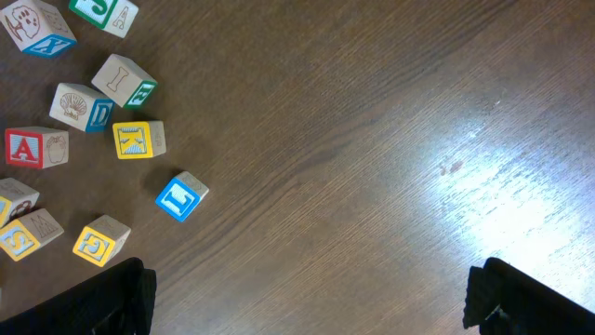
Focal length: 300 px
After a horizontal flip of this frame, like a selfie preview, where would the cube seen at (35, 143) appear: left or right?
Right
Hand placement for shoving the cube seen at (35, 143) toward the gripper: right or left side of it, from the camera's view?
Left
